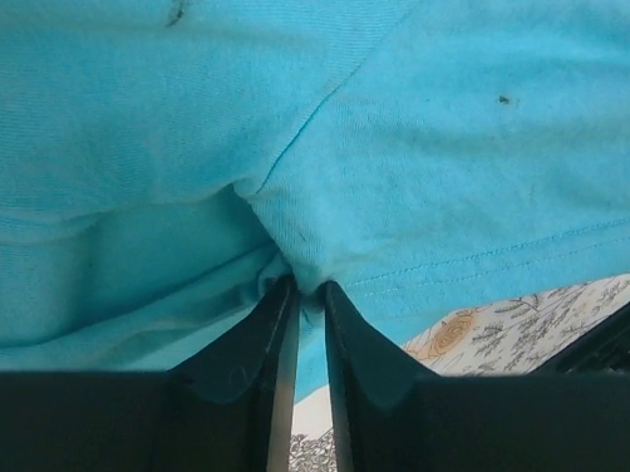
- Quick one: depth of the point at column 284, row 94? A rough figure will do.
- 0.10m
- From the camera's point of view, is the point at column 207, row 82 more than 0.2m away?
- no
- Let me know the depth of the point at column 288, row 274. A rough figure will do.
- 0.14m
